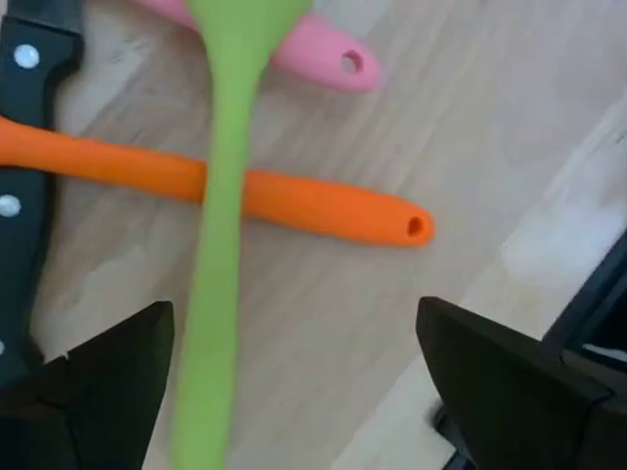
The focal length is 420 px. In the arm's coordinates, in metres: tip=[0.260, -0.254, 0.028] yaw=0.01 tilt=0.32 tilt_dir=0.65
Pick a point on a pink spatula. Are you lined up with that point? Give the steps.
Pink spatula: at (321, 54)
Spot straight below the gripper: (258, 282)
Offset right in the image ≈ 0.014 m
Offset up in the image ≈ 0.068 m
Image right, in the arm's axes = (cos(yaw), sin(yaw)) = (cos(0.01), sin(0.01)) = (1.000, 0.010)
Image up, in the arm's axes = (-sin(yaw), cos(yaw)) = (-0.010, 1.000)
Move = offset right × image right + offset up × image up = 0.014 × (1.000, 0.010) + 0.068 × (-0.010, 1.000) = (0.013, 0.068) m
Target = tip + move = (0.260, -0.254) + (0.013, 0.068) = (0.273, -0.186) m
Length of the move = √(0.013² + 0.068²) = 0.069 m
Lined up (within 0.02 m)? 0.069 ≥ 0.02, so no
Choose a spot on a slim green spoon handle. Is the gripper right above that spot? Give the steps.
Slim green spoon handle: at (213, 300)
Spot straight below the gripper: (258, 282)
Offset right in the image ≈ -0.018 m
Offset up in the image ≈ 0.001 m
Image right, in the arm's axes = (cos(yaw), sin(yaw)) = (cos(0.01), sin(0.01)) = (1.000, 0.010)
Image up, in the arm's axes = (-sin(yaw), cos(yaw)) = (-0.010, 1.000)
Move = offset right × image right + offset up × image up = -0.018 × (1.000, 0.010) + 0.001 × (-0.010, 1.000) = (-0.018, 0.001) m
Target = tip + move = (0.260, -0.254) + (-0.018, 0.001) = (0.242, -0.253) m
Length of the move = √((-0.018)² + 0.001²) = 0.018 m
Lined up (within 0.02 m)? 0.018 < 0.02, so yes
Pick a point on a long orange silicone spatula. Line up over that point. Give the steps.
Long orange silicone spatula: at (29, 156)
Spot straight below the gripper: (258, 282)
Offset right in the image ≈ -0.063 m
Offset up in the image ≈ 0.041 m
Image right, in the arm's axes = (cos(yaw), sin(yaw)) = (cos(0.01), sin(0.01)) = (1.000, 0.010)
Image up, in the arm's axes = (-sin(yaw), cos(yaw)) = (-0.010, 1.000)
Move = offset right × image right + offset up × image up = -0.063 × (1.000, 0.010) + 0.041 × (-0.010, 1.000) = (-0.063, 0.040) m
Target = tip + move = (0.260, -0.254) + (-0.063, 0.040) = (0.197, -0.214) m
Length of the move = √((-0.063)² + 0.040²) = 0.075 m
Lined up before moving (within 0.02 m)? 0.075 ≥ 0.02, so no
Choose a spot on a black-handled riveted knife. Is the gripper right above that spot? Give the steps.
Black-handled riveted knife: at (8, 222)
Spot straight below the gripper: (258, 282)
Offset right in the image ≈ -0.071 m
Offset up in the image ≈ 0.024 m
Image right, in the arm's axes = (cos(yaw), sin(yaw)) = (cos(0.01), sin(0.01)) = (1.000, 0.010)
Image up, in the arm's axes = (-sin(yaw), cos(yaw)) = (-0.010, 1.000)
Move = offset right × image right + offset up × image up = -0.071 × (1.000, 0.010) + 0.024 × (-0.010, 1.000) = (-0.071, 0.023) m
Target = tip + move = (0.260, -0.254) + (-0.071, 0.023) = (0.189, -0.231) m
Length of the move = √((-0.071)² + 0.023²) = 0.075 m
Lined up (within 0.02 m)? 0.075 ≥ 0.02, so no
